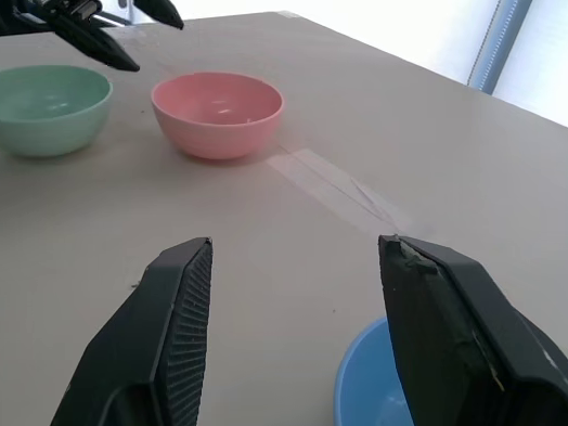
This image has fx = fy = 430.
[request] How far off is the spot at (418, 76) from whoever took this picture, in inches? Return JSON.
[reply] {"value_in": 30.1}
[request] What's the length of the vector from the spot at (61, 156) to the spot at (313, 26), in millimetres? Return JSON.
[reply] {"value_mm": 648}
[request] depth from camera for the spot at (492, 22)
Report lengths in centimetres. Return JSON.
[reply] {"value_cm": 89.6}
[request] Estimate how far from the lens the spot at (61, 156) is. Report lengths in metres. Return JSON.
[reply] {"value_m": 0.385}
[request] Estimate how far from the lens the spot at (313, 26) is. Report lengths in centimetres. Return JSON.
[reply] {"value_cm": 87.3}
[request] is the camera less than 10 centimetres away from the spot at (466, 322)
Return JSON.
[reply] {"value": true}
